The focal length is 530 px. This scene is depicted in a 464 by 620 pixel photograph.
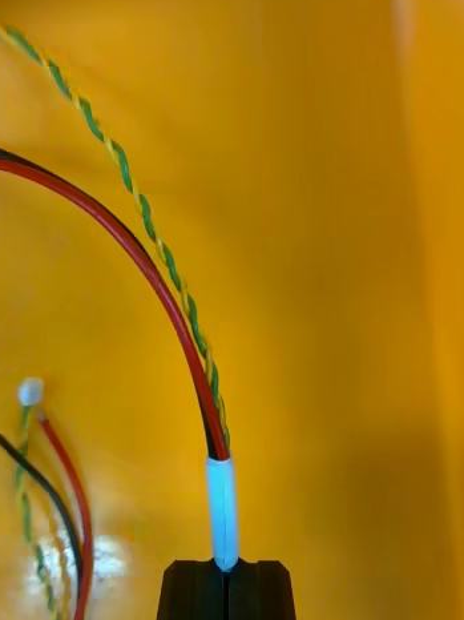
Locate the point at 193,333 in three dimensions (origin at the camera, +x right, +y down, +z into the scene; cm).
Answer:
(-0.9, 0.5, 11.6)

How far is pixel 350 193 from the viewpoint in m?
0.109

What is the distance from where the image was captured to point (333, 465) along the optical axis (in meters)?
0.128

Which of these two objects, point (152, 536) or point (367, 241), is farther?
point (152, 536)

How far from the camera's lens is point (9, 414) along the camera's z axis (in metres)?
0.122

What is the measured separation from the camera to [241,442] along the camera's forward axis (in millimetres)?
126

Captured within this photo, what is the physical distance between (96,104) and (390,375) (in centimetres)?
8.6

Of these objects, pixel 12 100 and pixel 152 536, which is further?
pixel 152 536

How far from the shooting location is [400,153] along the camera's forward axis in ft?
0.351

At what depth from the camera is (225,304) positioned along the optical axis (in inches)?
4.55

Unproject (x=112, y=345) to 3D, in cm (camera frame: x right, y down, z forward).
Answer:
(-2.7, 0.8, 11.8)

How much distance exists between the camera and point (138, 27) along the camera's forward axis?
0.100 metres

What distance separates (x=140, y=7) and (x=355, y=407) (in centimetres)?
9.5

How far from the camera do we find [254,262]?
11.3 centimetres

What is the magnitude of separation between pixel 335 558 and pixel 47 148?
0.396 ft

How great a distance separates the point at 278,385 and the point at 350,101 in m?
0.062

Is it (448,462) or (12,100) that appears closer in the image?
(12,100)
